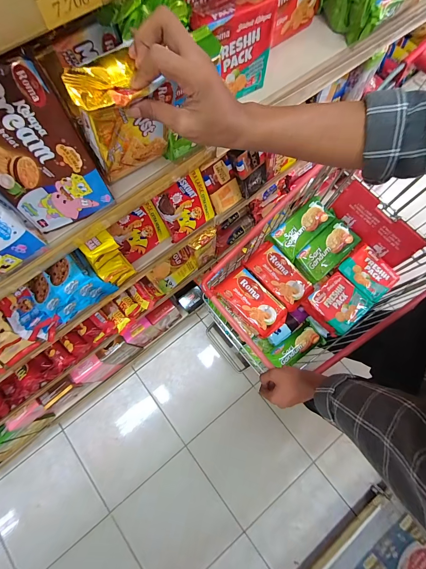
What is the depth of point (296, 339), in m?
0.73
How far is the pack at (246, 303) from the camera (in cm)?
73.6
